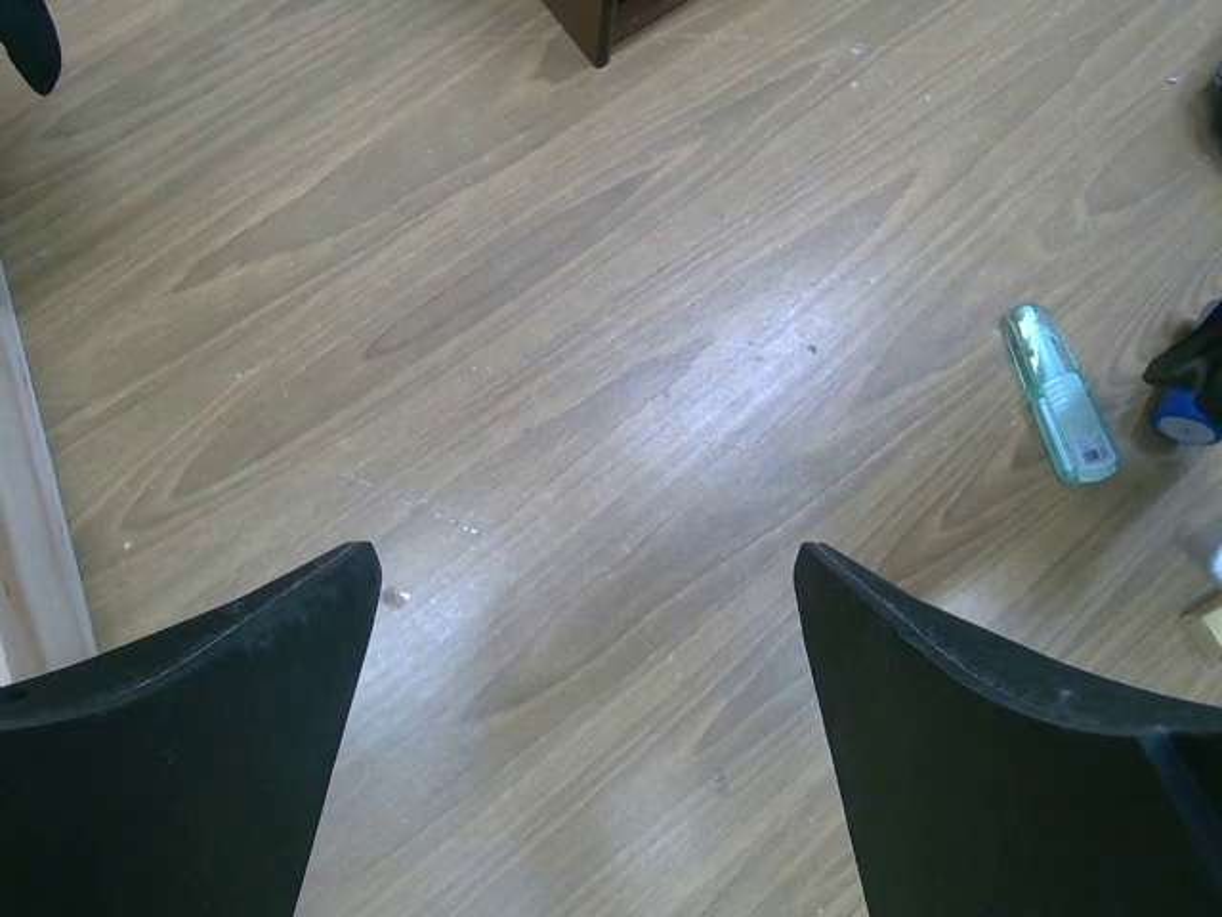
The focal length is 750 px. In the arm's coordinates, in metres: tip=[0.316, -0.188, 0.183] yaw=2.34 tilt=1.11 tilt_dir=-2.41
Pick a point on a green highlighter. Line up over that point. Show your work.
Green highlighter: pixel (1083, 453)
Spot straight below the gripper: (569, 605)
Gap right in the image: about 0.225 m
Gap up in the image: about 0.065 m
Image right, in the arm's axes = (cos(yaw), sin(yaw)) = (cos(2.34), sin(2.34)) = (-0.696, 0.718)
Image up, in the arm's axes = (-sin(yaw), cos(yaw)) = (-0.718, -0.696)
Move = gap right * image right + gap up * image up = 0.225 * (-0.696, 0.718) + 0.065 * (-0.718, -0.696) = (-0.203, 0.116) m
Target = tip + move = (0.316, -0.188) + (-0.203, 0.116) = (0.113, -0.072) m
Length of the move = sqrt((-0.203)^2 + 0.116^2) = 0.234 m
Lined up before moving (within 0.02 m)? 0.234 >= 0.02, so no
